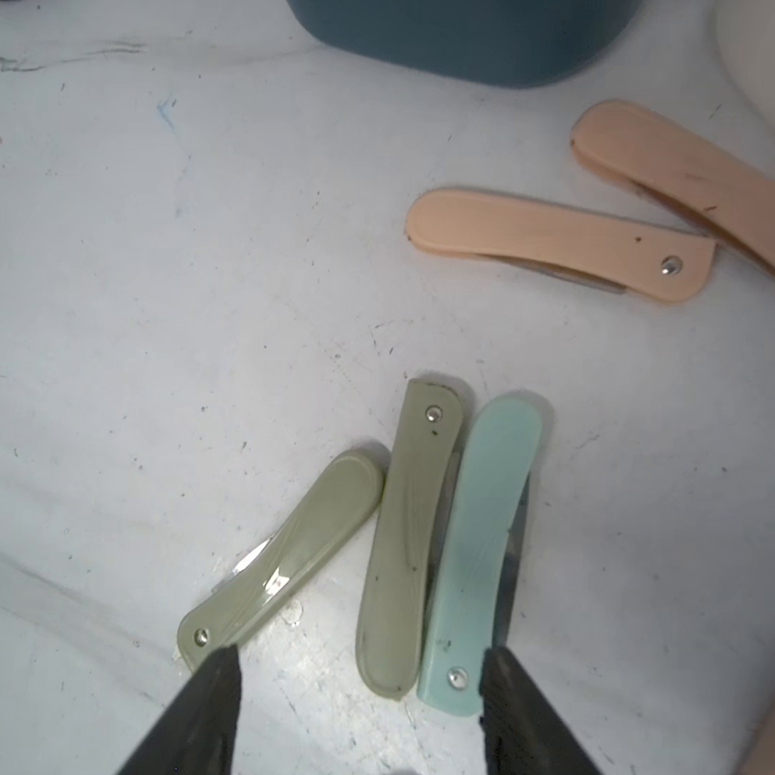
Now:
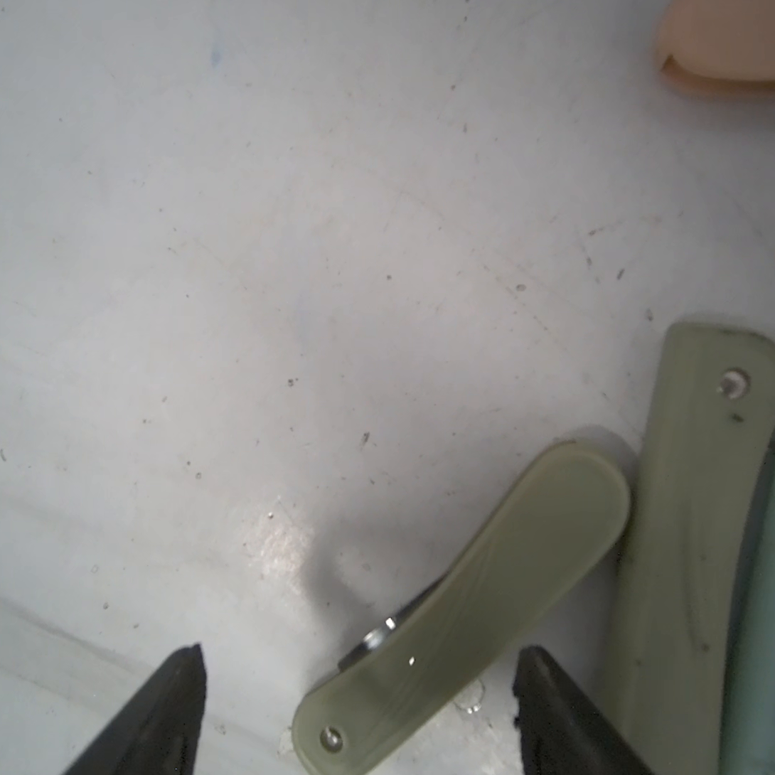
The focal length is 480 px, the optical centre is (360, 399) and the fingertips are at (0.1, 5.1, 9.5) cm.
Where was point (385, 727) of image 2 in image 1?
[233, 626]
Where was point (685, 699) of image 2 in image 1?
[401, 601]
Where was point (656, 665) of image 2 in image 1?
[386, 580]
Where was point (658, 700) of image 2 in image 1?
[386, 601]
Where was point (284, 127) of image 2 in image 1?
[213, 255]
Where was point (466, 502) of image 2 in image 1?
[300, 486]
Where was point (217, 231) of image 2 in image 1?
[168, 314]
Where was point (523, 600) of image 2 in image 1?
[320, 545]
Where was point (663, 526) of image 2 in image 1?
[394, 498]
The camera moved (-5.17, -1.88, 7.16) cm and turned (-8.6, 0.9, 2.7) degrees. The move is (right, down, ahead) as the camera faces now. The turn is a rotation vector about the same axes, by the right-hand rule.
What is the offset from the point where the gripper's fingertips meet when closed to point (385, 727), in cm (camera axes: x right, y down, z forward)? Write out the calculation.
In image 1: (233, 626)
Lens distortion: small
With the camera's turn undone = (233, 626) rotated by (8.6, -0.9, -2.7) degrees = (241, 549)
Shift in y = 549 - 727 = -178 px
Pixels from centre = 549 - 399 = 150 px
Depth = (focal length × move down - pixels from centre × move ahead) / shift = (480 × (-1.88) - 150 × 7.16) / (-178) = (-902.4 - 1074) / (-178) = -1976.4 / (-178) = 11.1 cm
Right of the camera ≈ 0.6 cm
Down from the camera ≈ 7.1 cm
Offset = (right, down, depth) - fingertips = (0.6, 7.1, 11.1) - (0.1, 5.1, 9.5) = (0.5, 2.0, 1.6) cm
Between the fingers? no
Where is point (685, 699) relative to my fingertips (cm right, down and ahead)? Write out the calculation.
In image 1: (401, 601)
Lens distortion: small
With the camera's turn undone = (401, 601) rotated by (8.6, -0.9, -2.7) degrees = (399, 519)
Shift in x = 399 - 685 = -286 px
Pixels from centre = 399 - 360 = 39 px
Depth = (focal length × move right - pixels from centre × move ahead) / shift = (480 × (-5.17) - 39 × 7.16) / (-286) = (-2481.6 - 279.24) / (-286) = -2760.84 / (-286) = 9.7 cm
Right of the camera ≈ 6.6 cm
Down from the camera ≈ 5.6 cm
Offset = (right, down, depth) - fingertips = (6.6, 5.6, 9.7) - (0.1, 5.1, 9.5) = (6.5, 0.5, 0.2) cm
Between the fingers? no
